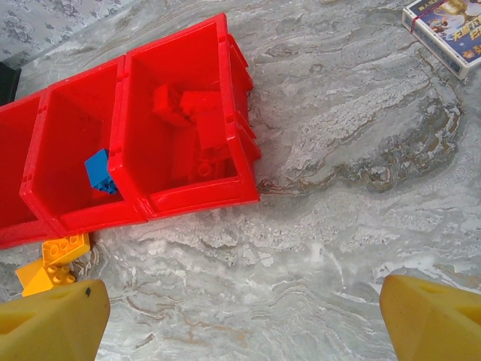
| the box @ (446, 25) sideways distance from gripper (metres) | right 0.182 |
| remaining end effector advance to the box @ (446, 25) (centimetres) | 22.3 |
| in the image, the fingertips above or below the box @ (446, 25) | below |
